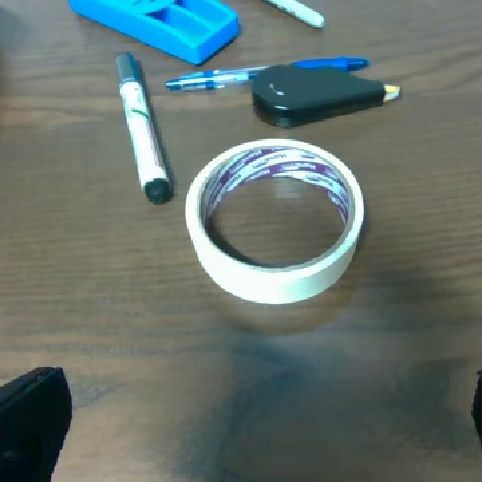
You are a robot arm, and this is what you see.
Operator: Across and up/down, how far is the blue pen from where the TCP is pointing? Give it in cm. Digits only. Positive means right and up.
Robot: -4.0, 4.7
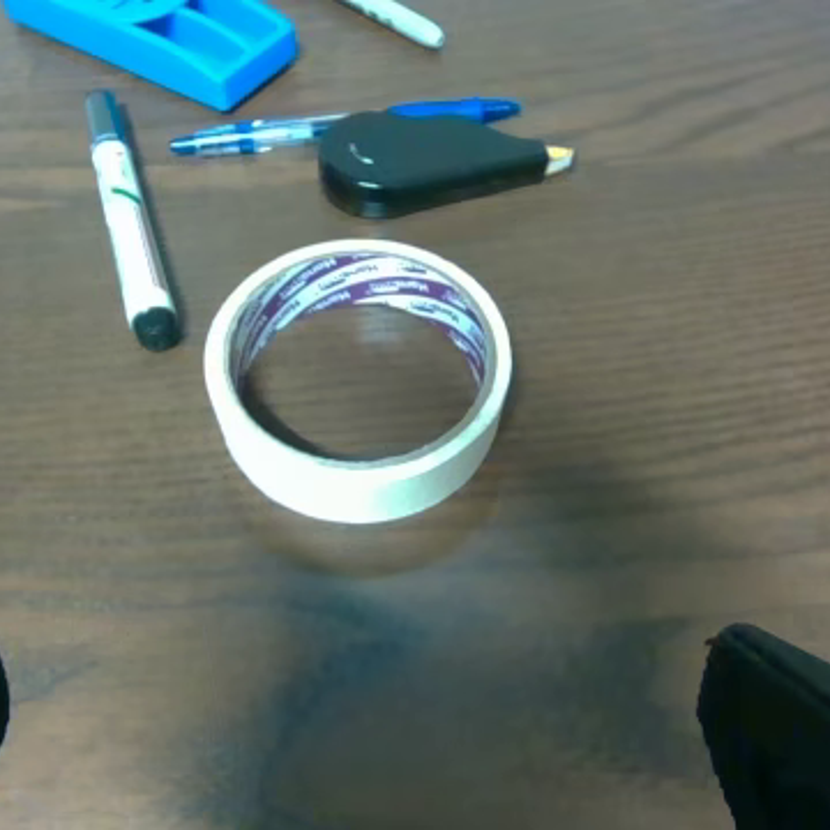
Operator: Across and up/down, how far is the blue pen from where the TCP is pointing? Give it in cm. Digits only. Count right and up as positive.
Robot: -4.0, 4.7
